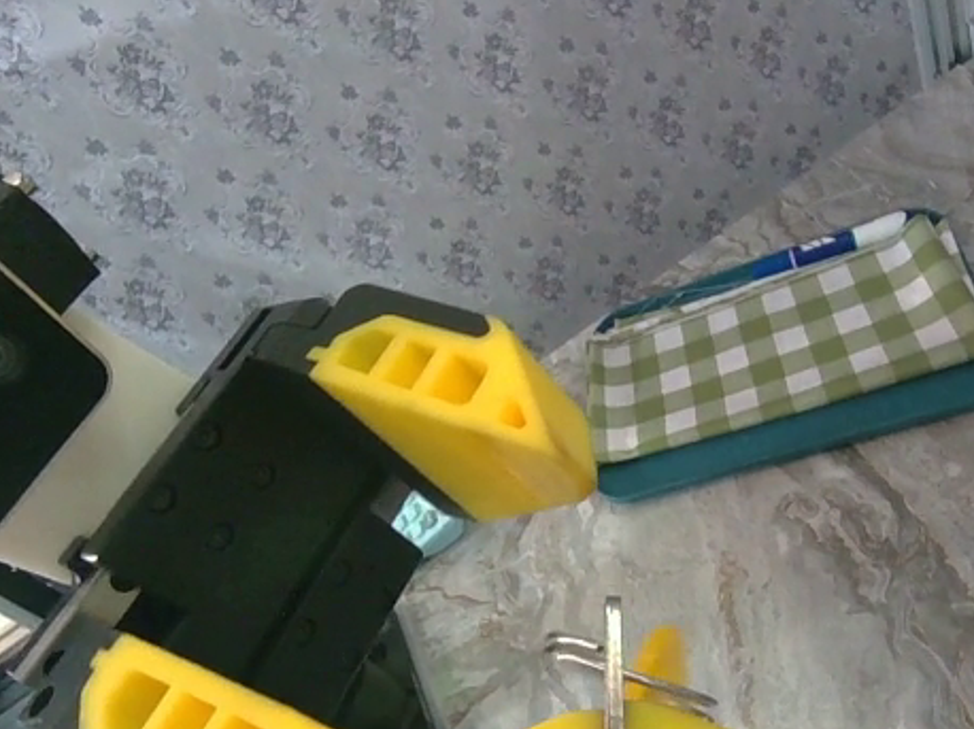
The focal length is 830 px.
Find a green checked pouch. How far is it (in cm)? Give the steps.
Pixel: (862, 321)
Edge pixels: (591, 396), (971, 280)
Size in the image = sqrt((971 - 591)^2 + (396 - 280)^2) = 397 px
Actual size ≈ 30.2 cm
Distance = focal length * actual size / size in the image = 830 * 30.2 / 397 = 63.1 cm
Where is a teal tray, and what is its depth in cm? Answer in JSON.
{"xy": [962, 390], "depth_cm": 54.6}
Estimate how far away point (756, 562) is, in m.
0.54
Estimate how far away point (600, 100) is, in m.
0.74
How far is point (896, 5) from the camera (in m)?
0.81
